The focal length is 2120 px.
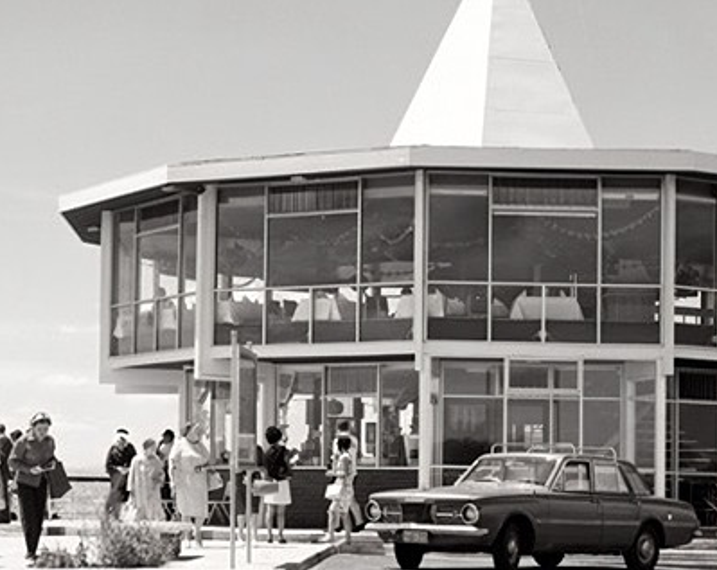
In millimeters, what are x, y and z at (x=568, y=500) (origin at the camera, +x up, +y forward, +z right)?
(-2530, 24985, 2469)

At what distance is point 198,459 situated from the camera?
29067 mm

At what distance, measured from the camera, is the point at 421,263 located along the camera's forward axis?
35172 millimetres

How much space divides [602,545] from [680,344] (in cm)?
1072

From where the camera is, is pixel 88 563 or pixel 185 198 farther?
pixel 185 198

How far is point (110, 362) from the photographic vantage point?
41.1 meters

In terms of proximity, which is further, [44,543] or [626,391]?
[626,391]

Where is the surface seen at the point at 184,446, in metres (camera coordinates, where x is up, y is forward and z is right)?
(-2.22, 29.15, -2.39)

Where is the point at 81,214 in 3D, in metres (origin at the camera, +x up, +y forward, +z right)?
(1.43, 43.24, -5.66)

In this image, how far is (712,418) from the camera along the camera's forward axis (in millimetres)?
36955

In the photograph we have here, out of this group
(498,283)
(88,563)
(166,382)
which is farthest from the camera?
(166,382)

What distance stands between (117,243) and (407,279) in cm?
810

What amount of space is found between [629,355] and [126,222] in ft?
35.7

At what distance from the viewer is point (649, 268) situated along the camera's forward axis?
35.5 m

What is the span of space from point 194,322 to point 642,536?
542 inches

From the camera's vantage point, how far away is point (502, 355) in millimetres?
35042

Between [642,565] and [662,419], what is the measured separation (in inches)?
370

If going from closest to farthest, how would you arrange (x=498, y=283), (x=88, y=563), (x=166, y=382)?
(x=88, y=563), (x=498, y=283), (x=166, y=382)

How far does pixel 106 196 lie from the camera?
39.7m

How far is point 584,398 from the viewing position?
35.5 m

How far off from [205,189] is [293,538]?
28.3 feet

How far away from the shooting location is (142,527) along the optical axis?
78.6 ft

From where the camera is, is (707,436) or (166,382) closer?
(707,436)
